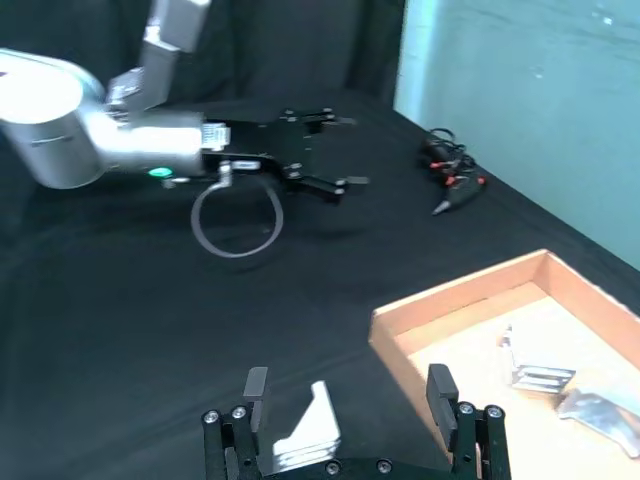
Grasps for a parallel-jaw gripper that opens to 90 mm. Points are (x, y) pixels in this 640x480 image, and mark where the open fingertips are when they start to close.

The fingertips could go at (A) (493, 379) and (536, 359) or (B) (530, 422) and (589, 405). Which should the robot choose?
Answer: A

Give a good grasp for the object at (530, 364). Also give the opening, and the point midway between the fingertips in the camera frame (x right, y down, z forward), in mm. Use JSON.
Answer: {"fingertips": [[479, 355], [531, 339]], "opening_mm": 54, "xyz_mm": [157, 90, 329]}

